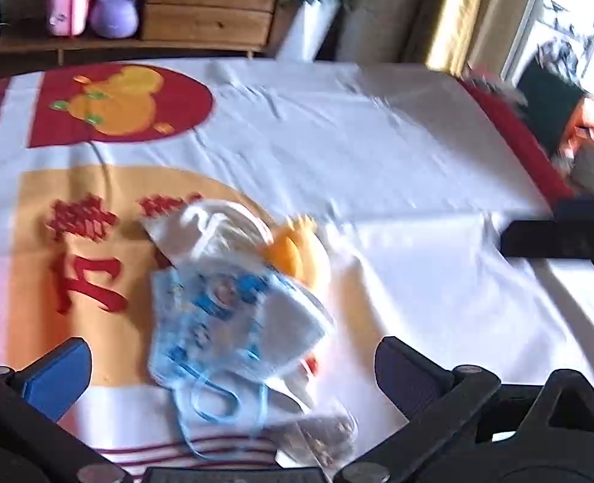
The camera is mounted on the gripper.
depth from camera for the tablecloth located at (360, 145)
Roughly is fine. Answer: 53 centimetres
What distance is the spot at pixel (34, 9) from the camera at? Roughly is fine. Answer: 147 centimetres
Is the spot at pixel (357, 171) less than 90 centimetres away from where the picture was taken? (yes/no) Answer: yes
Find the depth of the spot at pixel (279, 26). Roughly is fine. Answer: 173 centimetres
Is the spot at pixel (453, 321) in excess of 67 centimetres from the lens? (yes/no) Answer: no
